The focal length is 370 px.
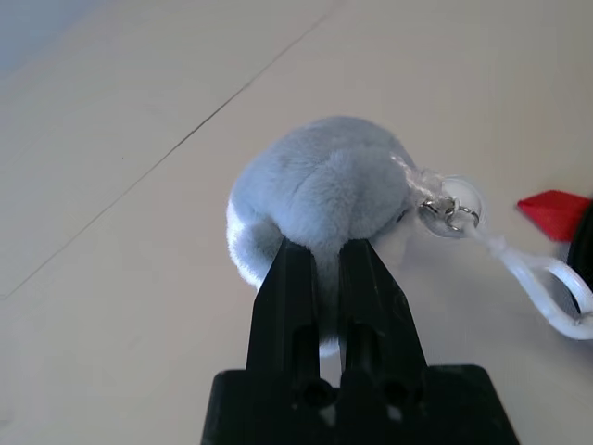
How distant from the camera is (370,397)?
6.0 centimetres

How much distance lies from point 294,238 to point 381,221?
1.08 inches

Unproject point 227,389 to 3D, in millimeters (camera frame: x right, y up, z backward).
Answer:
(-12, -28, -61)

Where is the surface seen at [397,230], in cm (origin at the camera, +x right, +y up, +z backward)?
(3.2, -0.2, -11.7)

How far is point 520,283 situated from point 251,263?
13.6 cm

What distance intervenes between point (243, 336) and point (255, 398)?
154mm

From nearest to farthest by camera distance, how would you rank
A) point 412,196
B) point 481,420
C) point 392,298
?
1. point 481,420
2. point 392,298
3. point 412,196

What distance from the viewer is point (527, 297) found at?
17.0cm

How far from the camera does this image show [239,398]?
0.060m

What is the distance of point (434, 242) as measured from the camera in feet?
0.664

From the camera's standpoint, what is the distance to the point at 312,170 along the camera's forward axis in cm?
10.7

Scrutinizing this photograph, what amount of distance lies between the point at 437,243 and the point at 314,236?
0.122 m

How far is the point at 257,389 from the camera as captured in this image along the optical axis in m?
0.062

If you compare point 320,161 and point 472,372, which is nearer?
point 472,372

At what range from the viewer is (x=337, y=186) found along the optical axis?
0.104 meters

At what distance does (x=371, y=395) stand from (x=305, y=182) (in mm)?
61

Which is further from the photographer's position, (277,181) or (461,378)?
(277,181)

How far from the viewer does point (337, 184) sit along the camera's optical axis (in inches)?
4.10

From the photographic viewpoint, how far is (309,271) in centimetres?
9.5

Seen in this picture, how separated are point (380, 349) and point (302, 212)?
0.045m

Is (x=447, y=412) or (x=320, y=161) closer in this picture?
(x=447, y=412)

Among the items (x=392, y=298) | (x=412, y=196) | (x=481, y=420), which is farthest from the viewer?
(x=412, y=196)

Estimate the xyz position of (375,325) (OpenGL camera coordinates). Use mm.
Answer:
(17, -21, -77)
